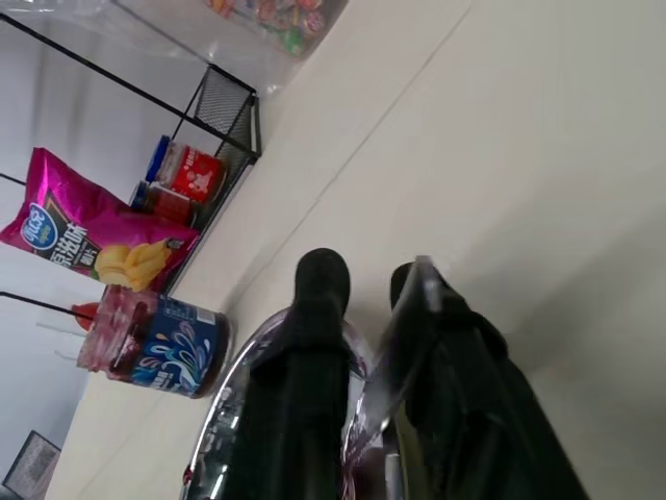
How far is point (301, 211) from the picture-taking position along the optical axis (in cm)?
27.5

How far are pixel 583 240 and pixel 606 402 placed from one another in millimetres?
41

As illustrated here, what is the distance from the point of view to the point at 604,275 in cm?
9.9

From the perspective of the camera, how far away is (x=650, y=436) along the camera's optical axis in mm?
80

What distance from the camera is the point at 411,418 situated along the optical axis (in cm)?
7.6

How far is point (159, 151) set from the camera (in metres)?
0.461

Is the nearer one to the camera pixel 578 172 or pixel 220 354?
pixel 578 172

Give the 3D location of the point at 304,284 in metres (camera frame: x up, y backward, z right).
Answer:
(-0.008, -0.092, -0.005)

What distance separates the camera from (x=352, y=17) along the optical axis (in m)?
0.359

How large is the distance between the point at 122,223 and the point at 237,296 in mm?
228

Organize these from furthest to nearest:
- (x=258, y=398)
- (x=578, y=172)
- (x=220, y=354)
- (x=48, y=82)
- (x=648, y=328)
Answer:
(x=48, y=82) > (x=220, y=354) > (x=578, y=172) > (x=648, y=328) > (x=258, y=398)

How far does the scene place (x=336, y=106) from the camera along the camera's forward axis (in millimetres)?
300

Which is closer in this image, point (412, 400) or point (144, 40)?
point (412, 400)

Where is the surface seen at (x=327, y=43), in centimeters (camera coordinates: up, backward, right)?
(19.5, -38.8, -0.1)

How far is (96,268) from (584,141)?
497 mm

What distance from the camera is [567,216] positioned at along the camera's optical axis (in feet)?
0.373

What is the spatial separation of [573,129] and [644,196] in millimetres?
34

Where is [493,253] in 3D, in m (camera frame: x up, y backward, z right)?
(-0.001, -0.129, 0.052)

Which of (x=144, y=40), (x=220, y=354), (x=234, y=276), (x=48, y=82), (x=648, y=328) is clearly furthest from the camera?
(x=48, y=82)

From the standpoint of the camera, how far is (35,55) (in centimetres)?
53.5

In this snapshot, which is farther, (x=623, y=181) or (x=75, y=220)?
(x=75, y=220)

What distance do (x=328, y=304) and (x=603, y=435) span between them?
6.5cm

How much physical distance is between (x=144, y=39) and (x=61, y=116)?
0.254m
